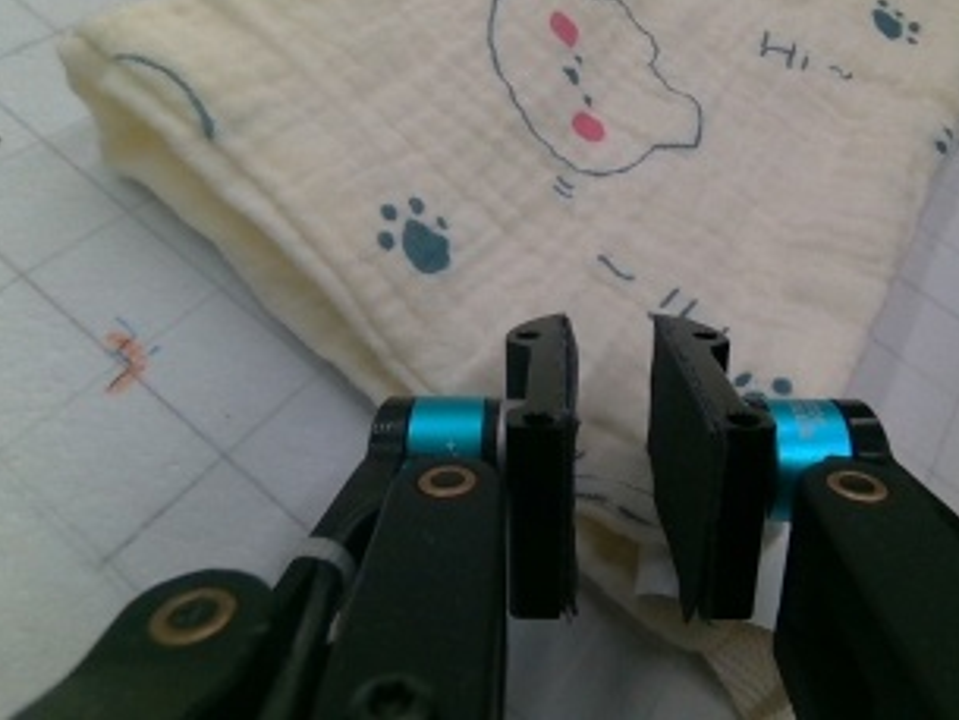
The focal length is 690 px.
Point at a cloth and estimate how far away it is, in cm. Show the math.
Pixel: (473, 149)
Edges: (67, 40), (865, 330)
Size in pixels = √((865 - 67)² + (330 - 40)²) = 849 px
Physical size ≈ 15.5 cm
Distance = focal length × physical size / size in pixels = 690 × 15.5 / 849 = 12.6 cm
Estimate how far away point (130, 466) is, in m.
0.10
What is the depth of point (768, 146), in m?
0.16
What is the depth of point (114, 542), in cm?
9.5
